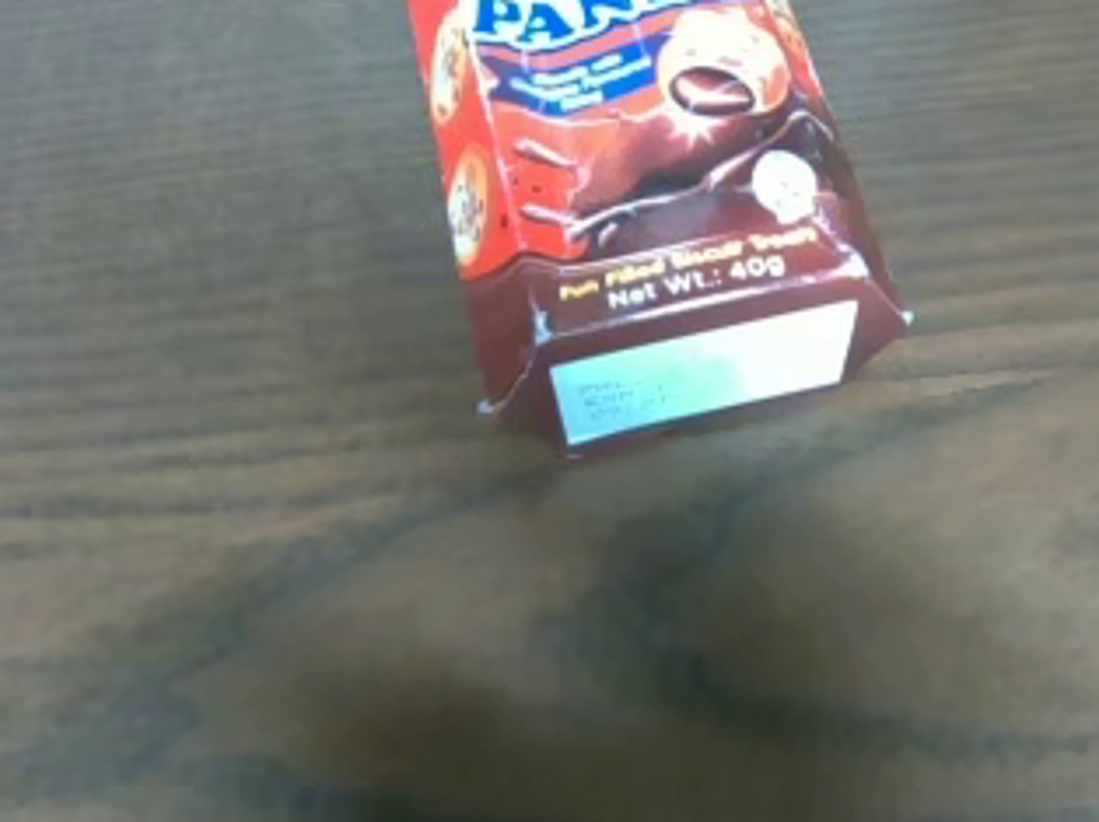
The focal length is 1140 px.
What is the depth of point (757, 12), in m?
0.210
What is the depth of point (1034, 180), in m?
0.251
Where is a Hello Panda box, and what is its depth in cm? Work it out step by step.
Location: (670, 257)
Opposite edges: (442, 182), (825, 99)
Span in the image = √((825 - 442)² + (182 - 99)²) = 392 px
Actual span ≈ 7.2 cm
Depth = focal length × actual span / span in the image = 1140 × 7.2 / 392 = 20.9 cm
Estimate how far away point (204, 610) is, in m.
0.210
